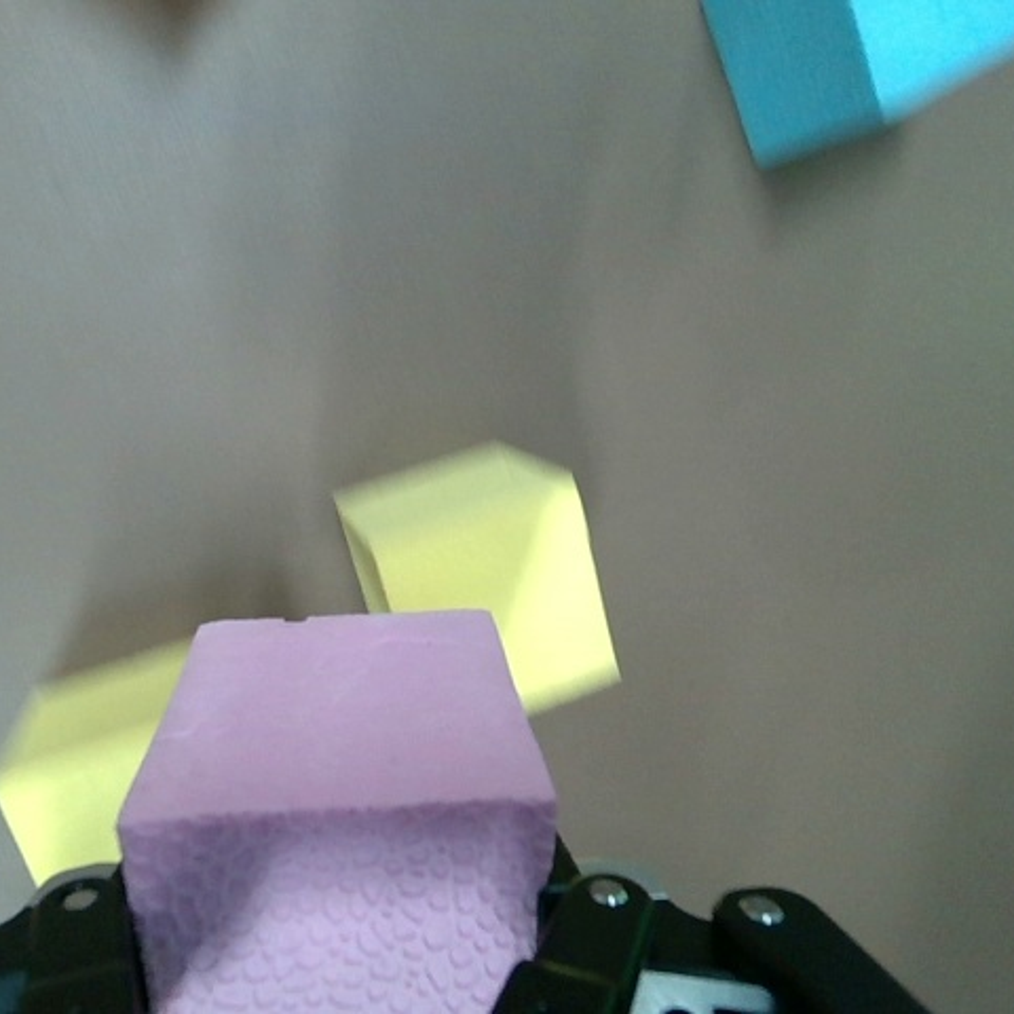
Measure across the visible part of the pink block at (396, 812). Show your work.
Actual size ≈ 5.9 cm
Opposite edges: (121, 821), (554, 808)
Size in the image = √((554 - 121)² + (821 - 808)²) = 433 px
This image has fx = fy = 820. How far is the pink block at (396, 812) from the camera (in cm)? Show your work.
Distance = focal length · actual size / size in the image = 820 · 5.9 / 433 = 11.2 cm
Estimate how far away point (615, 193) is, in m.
0.271
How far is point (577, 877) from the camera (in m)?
0.116
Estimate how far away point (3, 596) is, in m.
0.256
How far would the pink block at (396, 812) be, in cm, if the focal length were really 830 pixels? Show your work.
Distance = focal length · actual size / size in the image = 830 · 5.9 / 433 = 11.3 cm
